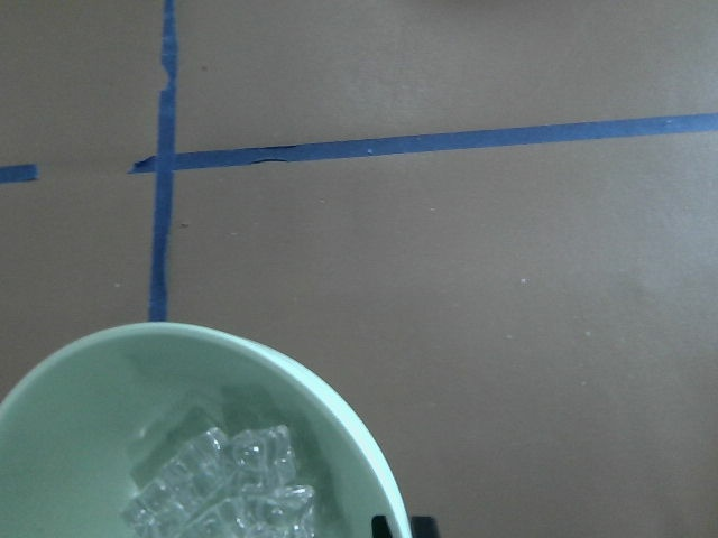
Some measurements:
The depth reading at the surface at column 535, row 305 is 26.5 centimeters.
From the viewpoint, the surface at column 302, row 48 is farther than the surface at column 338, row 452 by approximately 10.3 centimeters.
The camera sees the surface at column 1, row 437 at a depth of 18.4 centimeters.
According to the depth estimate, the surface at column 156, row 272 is 27.4 centimeters from the camera.
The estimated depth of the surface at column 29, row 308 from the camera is 27.2 centimeters.
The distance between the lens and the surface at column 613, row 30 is 30.1 centimeters.
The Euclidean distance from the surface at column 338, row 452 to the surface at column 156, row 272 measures 14.2 centimeters.
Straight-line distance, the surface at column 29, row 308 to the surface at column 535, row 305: 26.3 centimeters.
